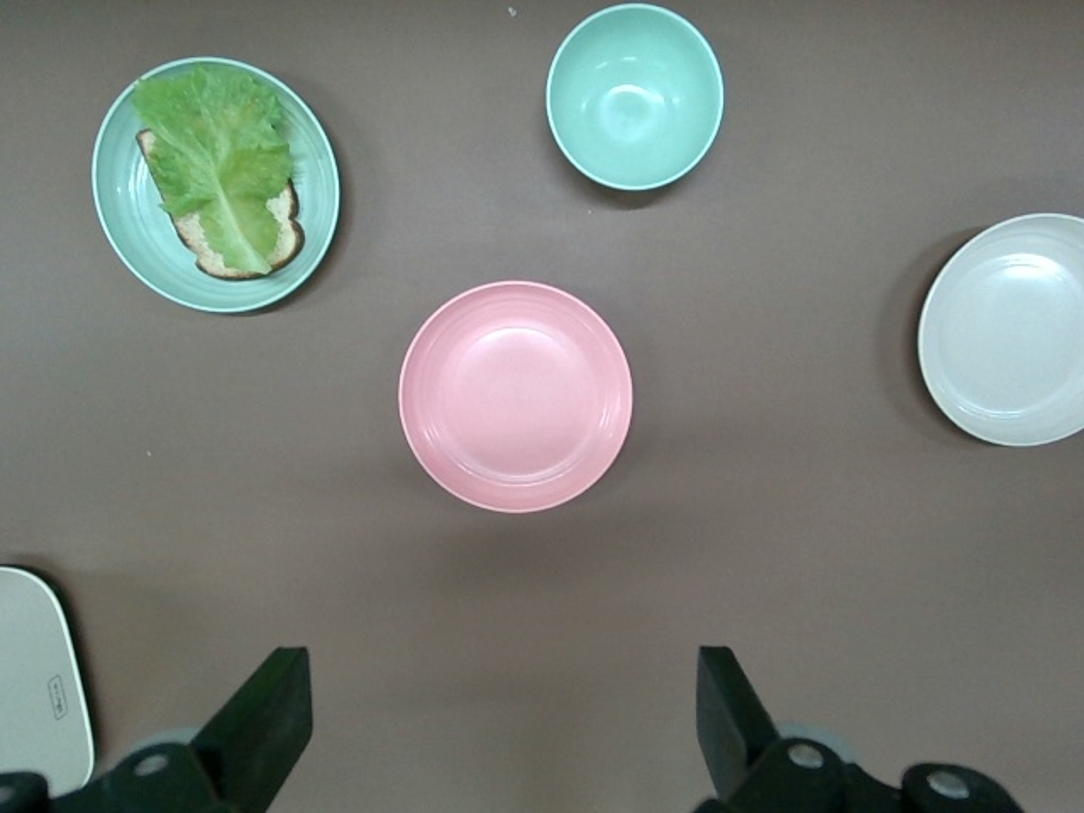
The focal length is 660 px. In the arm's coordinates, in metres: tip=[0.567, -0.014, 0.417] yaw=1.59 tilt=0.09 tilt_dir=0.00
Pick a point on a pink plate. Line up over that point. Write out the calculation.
Pink plate: at (514, 381)
Going straight down, the gripper lands at: (536, 399)
Offset right in the image ≈ -0.020 m
Offset up in the image ≈ 0.015 m
Image right, in the arm's axes = (cos(yaw), sin(yaw)) = (cos(1.59), sin(1.59)) = (-0.019, 1.000)
Image up, in the arm's axes = (-sin(yaw), cos(yaw)) = (-1.000, -0.019)
Move = offset right × image right + offset up × image up = -0.020 × (-0.019, 1.000) + 0.015 × (-1.000, -0.019) = (-0.015, -0.020) m
Goal = tip + move = (0.567, -0.014) + (-0.015, -0.020) = (0.552, -0.034) m
Distance to move = √((-0.015)² + (-0.020)²) = 0.025 m
Already lined up (within 0.02 m)? 0.025 ≥ 0.02, so no
